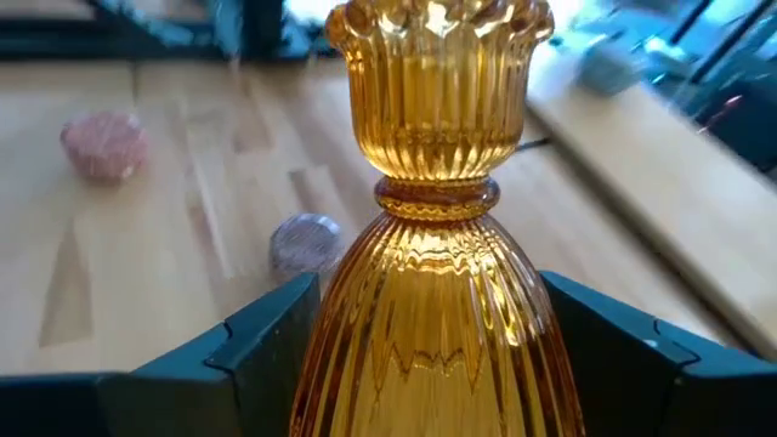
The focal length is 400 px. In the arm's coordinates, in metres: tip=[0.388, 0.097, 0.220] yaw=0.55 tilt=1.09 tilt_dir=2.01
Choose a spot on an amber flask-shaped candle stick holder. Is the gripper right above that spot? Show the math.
Amber flask-shaped candle stick holder: at (435, 359)
Spot straight below the gripper: (434, 285)
Error right in the image ≈ -0.009 m
Error up in the image ≈ -0.031 m
Image right, in the arm's axes = (cos(yaw), sin(yaw)) = (cos(0.55), sin(0.55)) = (0.853, 0.523)
Image up, in the arm's axes = (-sin(yaw), cos(yaw)) = (-0.523, 0.853)
Move = error right * image right + error up * image up = -0.009 * (0.853, 0.523) + (-0.031) * (-0.523, 0.853) = (0.009, -0.031) m
Goal = tip + move = (0.388, 0.097) + (0.009, -0.031) = (0.397, 0.066) m
Distance to move = sqrt(0.009^2 + (-0.031)^2) = 0.032 m
Lined up (within 0.02 m)? 0.032 >= 0.02, so no
